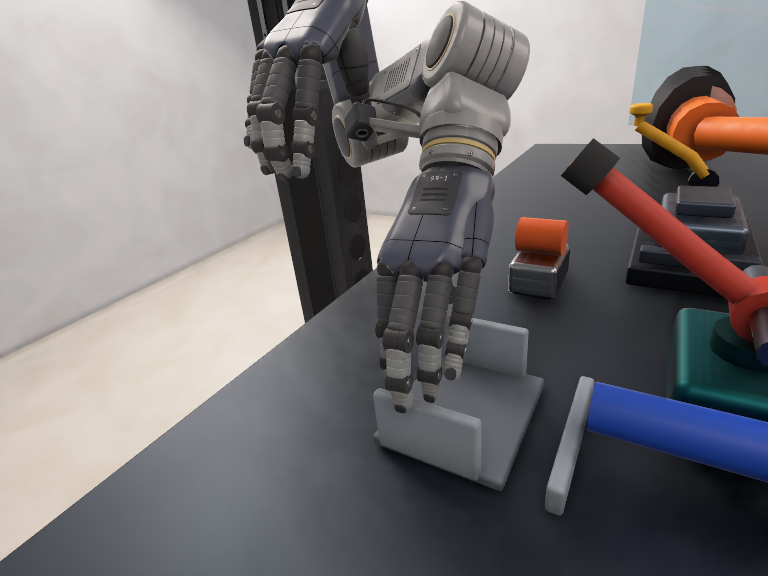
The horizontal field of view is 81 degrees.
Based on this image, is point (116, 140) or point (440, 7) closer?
point (116, 140)

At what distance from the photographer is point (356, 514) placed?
0.321 metres

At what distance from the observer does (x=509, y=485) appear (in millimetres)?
330

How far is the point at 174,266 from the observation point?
2.791 meters

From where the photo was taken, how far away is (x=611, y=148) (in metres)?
1.264

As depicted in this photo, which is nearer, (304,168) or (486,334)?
(304,168)

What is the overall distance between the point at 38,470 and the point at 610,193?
181.0cm

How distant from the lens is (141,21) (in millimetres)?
2394

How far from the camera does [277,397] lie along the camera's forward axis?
0.443 metres

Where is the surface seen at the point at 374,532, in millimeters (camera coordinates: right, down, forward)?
(-6, 167, 307)

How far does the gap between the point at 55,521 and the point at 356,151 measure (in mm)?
505

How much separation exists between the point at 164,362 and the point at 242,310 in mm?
466

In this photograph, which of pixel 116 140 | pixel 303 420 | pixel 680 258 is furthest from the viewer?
pixel 116 140

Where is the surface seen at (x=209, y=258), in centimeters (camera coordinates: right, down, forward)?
(-115.4, -19.5, 297.9)

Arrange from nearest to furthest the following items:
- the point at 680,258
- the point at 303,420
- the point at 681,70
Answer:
the point at 680,258 < the point at 303,420 < the point at 681,70

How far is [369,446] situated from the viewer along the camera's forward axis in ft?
1.233

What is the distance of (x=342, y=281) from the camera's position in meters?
1.019

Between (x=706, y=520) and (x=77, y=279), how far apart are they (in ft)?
8.903

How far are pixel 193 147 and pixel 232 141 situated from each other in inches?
12.29

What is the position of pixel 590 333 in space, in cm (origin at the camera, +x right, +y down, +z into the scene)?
(22.4, 4.9, 48.8)

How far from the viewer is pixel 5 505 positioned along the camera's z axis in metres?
1.331

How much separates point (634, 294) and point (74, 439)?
1779 mm

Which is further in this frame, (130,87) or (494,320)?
(130,87)
